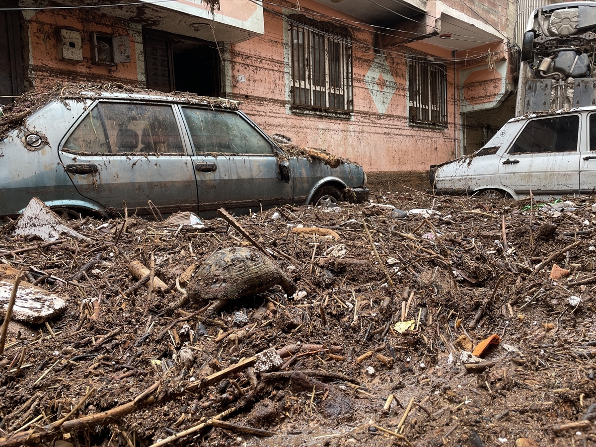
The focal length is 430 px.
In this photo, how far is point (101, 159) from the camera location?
3955mm

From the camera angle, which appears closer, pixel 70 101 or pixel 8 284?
pixel 8 284

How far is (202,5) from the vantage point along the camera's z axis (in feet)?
21.6

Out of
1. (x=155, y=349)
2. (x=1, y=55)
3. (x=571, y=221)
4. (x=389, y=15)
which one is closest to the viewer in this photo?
(x=155, y=349)

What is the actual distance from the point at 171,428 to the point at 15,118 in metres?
3.14

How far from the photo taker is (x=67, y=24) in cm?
620

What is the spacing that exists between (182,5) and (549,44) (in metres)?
8.29

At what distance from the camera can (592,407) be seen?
1679mm

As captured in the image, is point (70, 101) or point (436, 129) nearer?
point (70, 101)

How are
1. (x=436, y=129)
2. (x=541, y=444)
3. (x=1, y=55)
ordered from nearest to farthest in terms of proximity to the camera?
(x=541, y=444) → (x=1, y=55) → (x=436, y=129)

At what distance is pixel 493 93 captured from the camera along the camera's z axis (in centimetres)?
1359

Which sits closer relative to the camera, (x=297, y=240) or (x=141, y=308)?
(x=141, y=308)

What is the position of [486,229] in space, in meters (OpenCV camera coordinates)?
(1.96, 0.06, 4.48)

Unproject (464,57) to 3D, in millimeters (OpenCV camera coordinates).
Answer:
(5440, -5424, 14102)

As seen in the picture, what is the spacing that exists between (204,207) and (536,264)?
3191mm

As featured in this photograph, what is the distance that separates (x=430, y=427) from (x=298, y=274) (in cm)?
152

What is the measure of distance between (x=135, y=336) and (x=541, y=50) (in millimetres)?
10970

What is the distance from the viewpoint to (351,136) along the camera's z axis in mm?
10789

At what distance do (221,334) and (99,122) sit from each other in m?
2.69

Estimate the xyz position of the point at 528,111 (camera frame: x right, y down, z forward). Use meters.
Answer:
(5.03, -2.45, 9.45)

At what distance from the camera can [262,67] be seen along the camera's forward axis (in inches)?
344

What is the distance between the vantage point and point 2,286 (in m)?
2.60

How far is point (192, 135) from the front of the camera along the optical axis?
4625 mm
